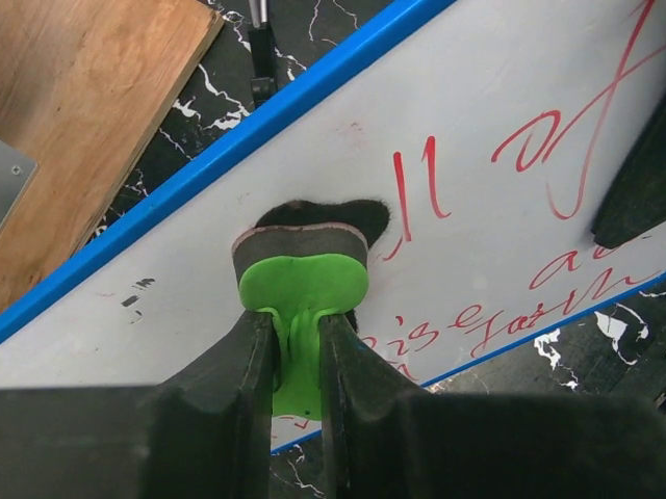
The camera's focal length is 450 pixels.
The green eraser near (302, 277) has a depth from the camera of 0.120 m.
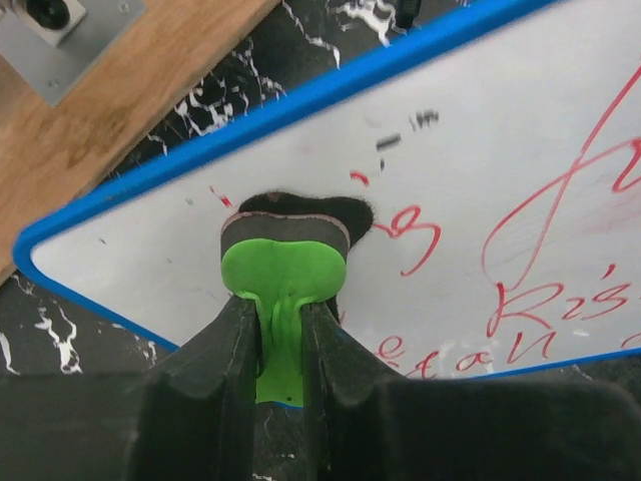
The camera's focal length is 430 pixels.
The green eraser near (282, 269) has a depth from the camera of 0.125 m.
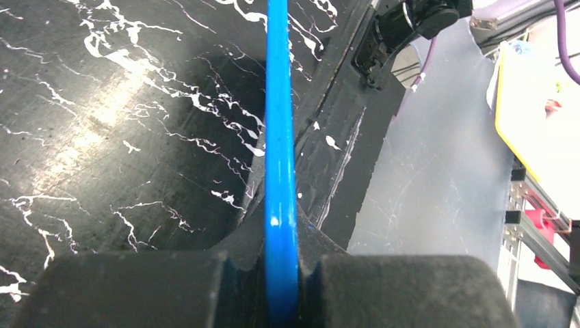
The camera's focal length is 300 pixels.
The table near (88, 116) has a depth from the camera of 0.258 m.
